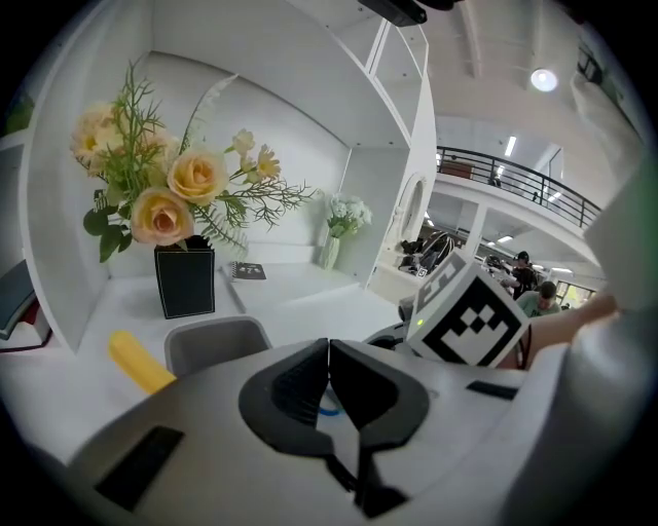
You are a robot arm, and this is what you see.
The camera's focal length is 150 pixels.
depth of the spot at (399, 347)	13.1cm
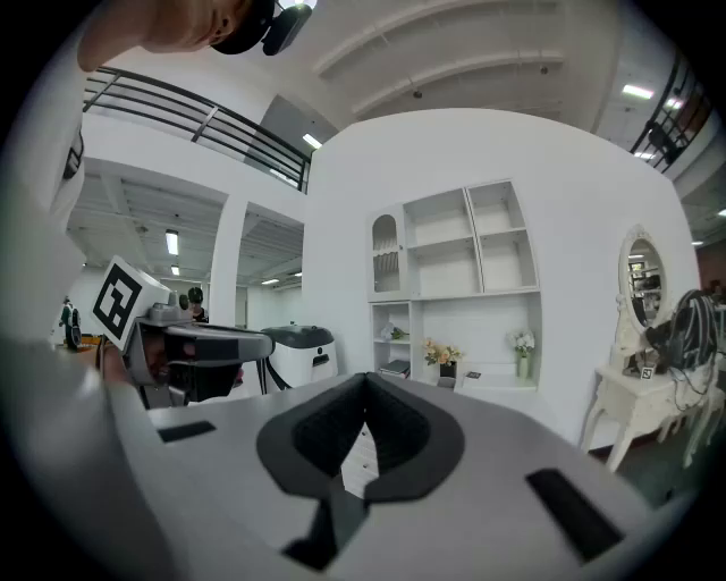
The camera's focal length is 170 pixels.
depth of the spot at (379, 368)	113.8cm
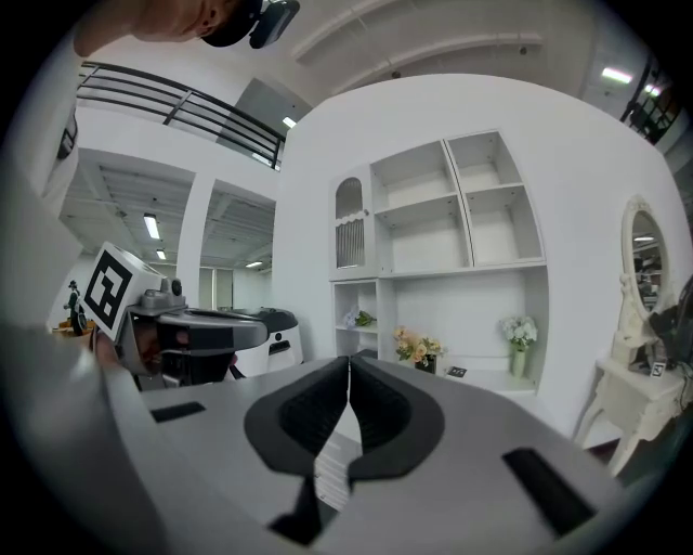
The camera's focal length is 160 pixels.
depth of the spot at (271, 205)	201.3cm
